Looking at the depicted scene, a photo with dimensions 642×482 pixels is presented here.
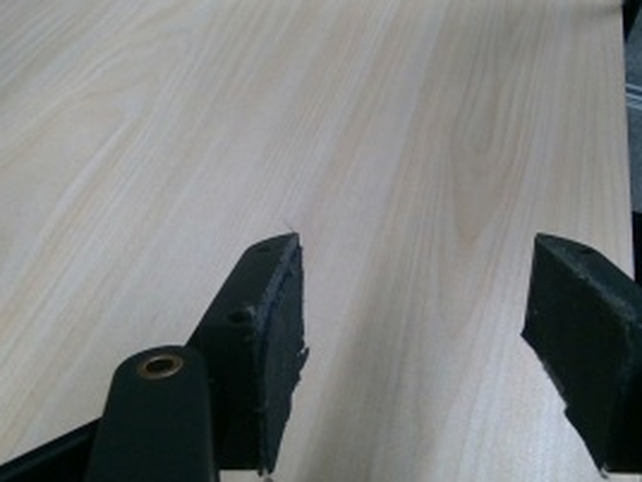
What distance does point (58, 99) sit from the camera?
9.85 inches

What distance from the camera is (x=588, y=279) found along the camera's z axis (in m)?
0.079

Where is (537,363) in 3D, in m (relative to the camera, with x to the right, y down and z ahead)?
(0.078, 0.044, 0.179)

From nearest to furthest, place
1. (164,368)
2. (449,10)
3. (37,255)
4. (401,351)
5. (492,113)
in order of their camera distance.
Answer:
(164,368) < (401,351) < (37,255) < (492,113) < (449,10)

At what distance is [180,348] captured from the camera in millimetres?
74

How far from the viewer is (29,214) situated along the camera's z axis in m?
0.213

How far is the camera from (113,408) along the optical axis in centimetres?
6.3

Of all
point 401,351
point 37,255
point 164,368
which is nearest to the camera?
point 164,368

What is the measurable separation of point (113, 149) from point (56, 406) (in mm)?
110

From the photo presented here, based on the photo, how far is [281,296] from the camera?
0.087m

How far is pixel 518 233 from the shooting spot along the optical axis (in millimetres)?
211

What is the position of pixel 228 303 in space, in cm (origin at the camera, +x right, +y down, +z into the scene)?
(-1.4, 0.9, 8.0)

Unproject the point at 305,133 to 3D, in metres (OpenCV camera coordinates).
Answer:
(-0.007, -0.050, 0.242)

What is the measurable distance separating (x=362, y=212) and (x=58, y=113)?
145 mm

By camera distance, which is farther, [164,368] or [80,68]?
[80,68]

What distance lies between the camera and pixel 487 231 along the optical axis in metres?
0.212

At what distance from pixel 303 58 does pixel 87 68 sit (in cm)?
10.4

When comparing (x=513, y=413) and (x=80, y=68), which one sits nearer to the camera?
(x=513, y=413)

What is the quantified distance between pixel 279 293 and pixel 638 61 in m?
1.685

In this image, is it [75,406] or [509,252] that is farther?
[509,252]

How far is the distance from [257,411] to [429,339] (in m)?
0.119

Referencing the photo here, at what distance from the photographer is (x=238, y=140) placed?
238 mm

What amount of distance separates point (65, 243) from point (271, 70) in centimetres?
12.7
